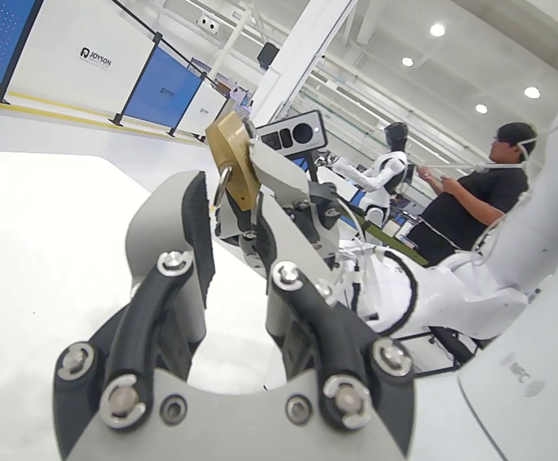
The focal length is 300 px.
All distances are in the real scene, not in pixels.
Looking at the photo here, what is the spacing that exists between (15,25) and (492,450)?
2.840 metres

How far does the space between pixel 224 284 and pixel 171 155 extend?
3279 millimetres

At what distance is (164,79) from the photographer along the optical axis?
3468 mm

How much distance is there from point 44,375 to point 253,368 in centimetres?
27.4

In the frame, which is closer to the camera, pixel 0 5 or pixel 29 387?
pixel 29 387

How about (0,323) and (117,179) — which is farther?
(117,179)

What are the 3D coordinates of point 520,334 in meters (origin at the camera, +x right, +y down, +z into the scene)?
(0.182, 0.079, 0.238)

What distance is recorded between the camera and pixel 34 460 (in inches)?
7.81

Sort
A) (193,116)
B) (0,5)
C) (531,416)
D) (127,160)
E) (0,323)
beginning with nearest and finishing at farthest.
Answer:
(531,416) → (0,323) → (0,5) → (127,160) → (193,116)

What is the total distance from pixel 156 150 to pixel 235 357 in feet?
10.820

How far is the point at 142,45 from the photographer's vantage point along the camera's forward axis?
2789mm

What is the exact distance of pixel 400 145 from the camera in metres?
2.801

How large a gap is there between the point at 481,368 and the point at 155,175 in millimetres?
2736

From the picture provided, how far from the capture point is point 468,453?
207 millimetres

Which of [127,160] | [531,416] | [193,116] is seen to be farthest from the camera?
[193,116]

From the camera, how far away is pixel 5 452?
188mm

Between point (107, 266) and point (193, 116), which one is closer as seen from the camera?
point (107, 266)

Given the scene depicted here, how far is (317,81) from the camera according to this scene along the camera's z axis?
252.87 inches

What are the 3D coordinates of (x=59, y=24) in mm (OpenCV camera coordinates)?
(-1674, -1573, 1884)

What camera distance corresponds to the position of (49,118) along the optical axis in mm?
2104

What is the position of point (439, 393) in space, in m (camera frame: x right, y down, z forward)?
(0.132, 0.133, 0.261)

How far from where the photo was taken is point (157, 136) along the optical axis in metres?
3.756

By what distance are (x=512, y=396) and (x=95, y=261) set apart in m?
0.467
